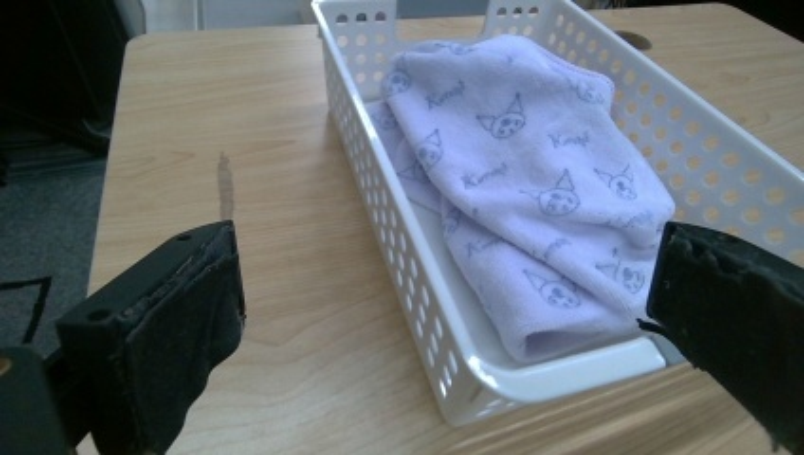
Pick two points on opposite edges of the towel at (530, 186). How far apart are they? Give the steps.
Physical size ≈ 11.3 cm
Edges: (447, 229), (624, 139)
Size in pixels = √((624 − 447)² + (229 − 139)²) = 199 px
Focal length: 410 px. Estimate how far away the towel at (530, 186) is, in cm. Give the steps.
Depth = focal length × physical size / size in pixels = 410 × 11.3 / 199 = 23.3 cm
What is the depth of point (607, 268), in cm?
20.0
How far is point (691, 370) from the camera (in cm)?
22.1
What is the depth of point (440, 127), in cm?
24.7
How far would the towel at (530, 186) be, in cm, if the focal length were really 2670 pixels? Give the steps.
Depth = focal length × physical size / size in pixels = 2670 × 11.3 / 199 = 151.6 cm
